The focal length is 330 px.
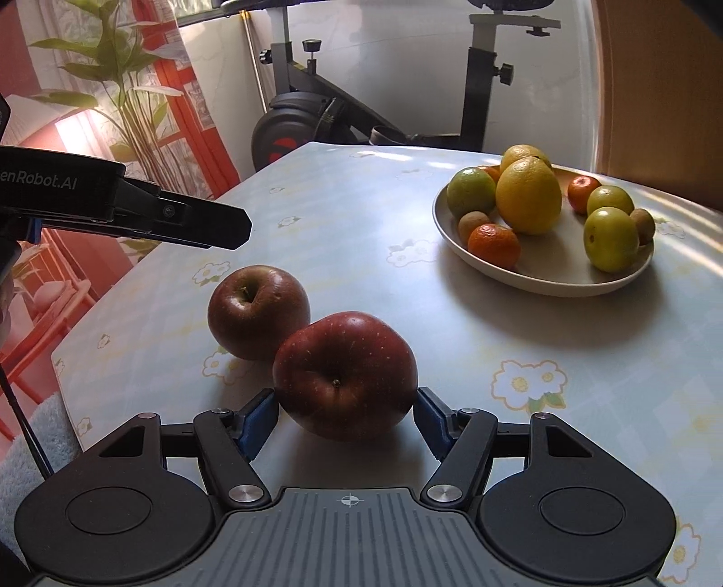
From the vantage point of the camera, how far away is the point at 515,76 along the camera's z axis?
71.3cm

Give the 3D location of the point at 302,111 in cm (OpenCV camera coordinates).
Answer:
(-13.0, -61.2, 87.1)

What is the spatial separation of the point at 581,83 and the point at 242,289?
3.402 feet

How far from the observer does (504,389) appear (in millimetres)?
170

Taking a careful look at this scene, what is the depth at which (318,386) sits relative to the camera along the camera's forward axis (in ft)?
0.399

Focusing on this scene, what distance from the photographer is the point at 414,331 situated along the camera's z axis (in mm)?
216

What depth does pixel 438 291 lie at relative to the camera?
23.6 cm

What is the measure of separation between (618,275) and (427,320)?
15.3cm

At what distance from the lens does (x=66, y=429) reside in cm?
22.8

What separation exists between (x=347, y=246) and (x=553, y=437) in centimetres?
25.6

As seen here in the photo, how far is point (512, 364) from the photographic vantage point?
0.590ft

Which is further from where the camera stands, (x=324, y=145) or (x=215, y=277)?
(x=324, y=145)

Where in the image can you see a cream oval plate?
(542,276)

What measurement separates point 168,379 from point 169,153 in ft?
2.229

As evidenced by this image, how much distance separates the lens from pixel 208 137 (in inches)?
29.20

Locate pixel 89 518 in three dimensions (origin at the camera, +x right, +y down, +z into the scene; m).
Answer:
(-0.048, 0.037, 0.040)

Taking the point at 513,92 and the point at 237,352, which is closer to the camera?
the point at 237,352

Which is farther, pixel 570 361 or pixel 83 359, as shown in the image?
pixel 83 359
